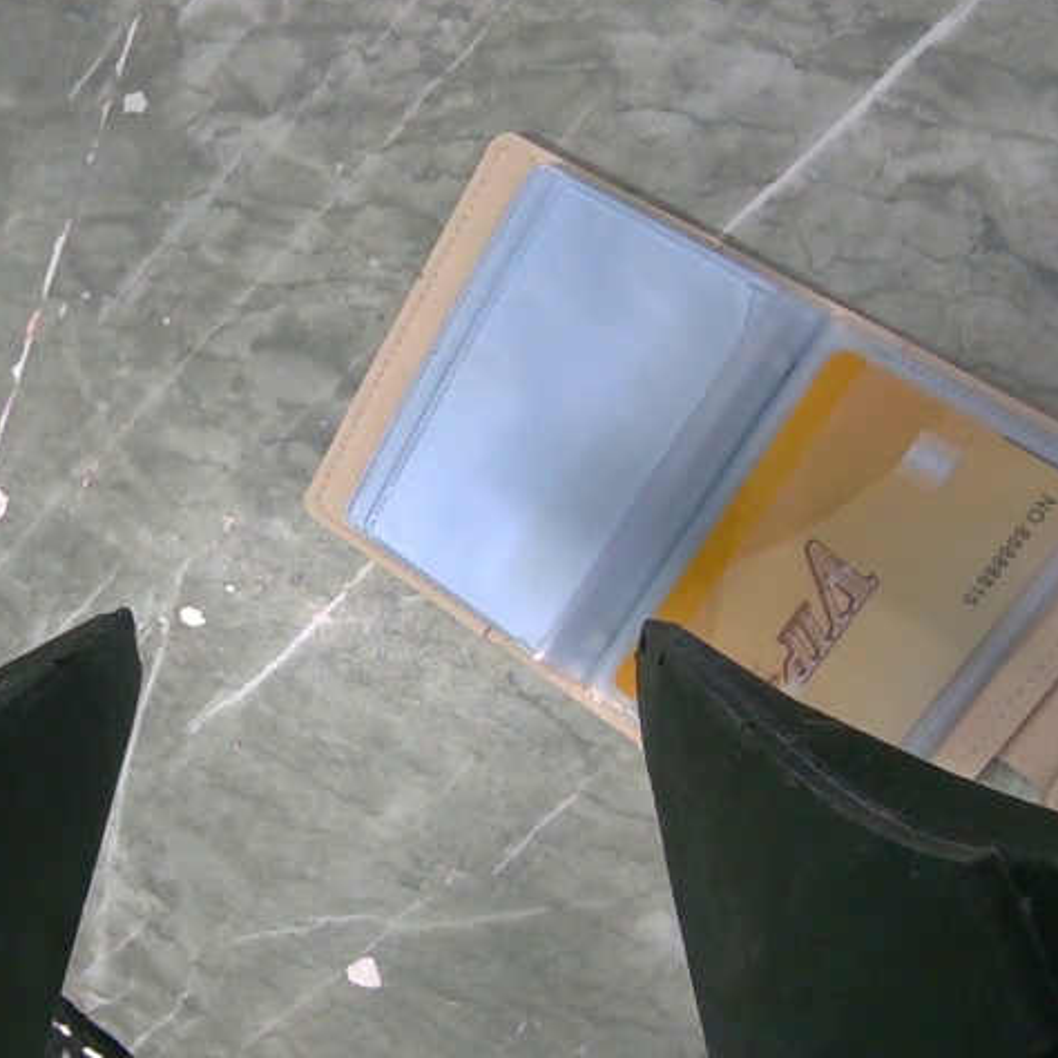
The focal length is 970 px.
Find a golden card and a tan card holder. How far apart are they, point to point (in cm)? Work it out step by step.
Golden card: pixel (898, 521), depth ≈ 19.4 cm
Tan card holder: pixel (1036, 722), depth ≈ 19.5 cm
Offset across the image ≈ 5.0 cm
Depth offset = 19.5 − 19.4 = 0.1 cm
Distance = √(offset across the image² + depth offset²) = √(5.0² + 0.1²) = 5.0 cm
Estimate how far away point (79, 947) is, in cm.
29.6
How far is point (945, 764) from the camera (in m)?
0.20
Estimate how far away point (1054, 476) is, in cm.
18.3
